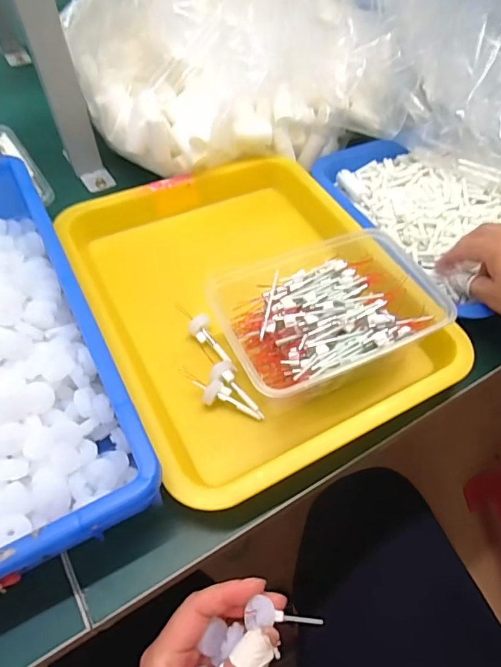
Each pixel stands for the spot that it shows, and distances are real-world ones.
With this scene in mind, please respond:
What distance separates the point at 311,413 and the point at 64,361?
185 mm

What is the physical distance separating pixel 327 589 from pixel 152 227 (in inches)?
18.49

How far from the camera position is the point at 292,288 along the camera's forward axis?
372 millimetres

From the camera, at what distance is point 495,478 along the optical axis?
40.19 inches

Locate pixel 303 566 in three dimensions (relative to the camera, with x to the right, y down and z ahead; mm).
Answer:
(70, 301, 576)

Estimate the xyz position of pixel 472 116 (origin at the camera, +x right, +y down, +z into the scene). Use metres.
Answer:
(0.233, -0.225, 0.469)

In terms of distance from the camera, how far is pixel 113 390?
12.08 inches

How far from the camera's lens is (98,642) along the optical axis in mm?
486

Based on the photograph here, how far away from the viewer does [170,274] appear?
48.9 cm

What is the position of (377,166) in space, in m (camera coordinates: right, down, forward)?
(0.151, -0.195, 0.535)

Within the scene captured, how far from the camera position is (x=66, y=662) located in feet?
1.54

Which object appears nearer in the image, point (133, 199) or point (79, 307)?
point (79, 307)

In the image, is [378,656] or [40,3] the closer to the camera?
[40,3]

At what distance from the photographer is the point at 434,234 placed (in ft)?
1.52

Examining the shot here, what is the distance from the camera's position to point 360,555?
0.56 meters

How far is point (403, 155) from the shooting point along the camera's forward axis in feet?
1.78

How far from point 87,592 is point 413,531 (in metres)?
0.41

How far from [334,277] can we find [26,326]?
0.783 feet

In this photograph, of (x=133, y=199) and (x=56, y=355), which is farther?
(x=133, y=199)

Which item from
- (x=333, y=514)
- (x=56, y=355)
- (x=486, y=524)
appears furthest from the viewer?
(x=486, y=524)

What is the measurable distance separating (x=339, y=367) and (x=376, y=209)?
0.785 ft

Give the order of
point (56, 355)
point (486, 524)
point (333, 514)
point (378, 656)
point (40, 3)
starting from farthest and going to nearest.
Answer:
point (486, 524), point (333, 514), point (378, 656), point (40, 3), point (56, 355)

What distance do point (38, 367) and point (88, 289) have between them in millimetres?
83
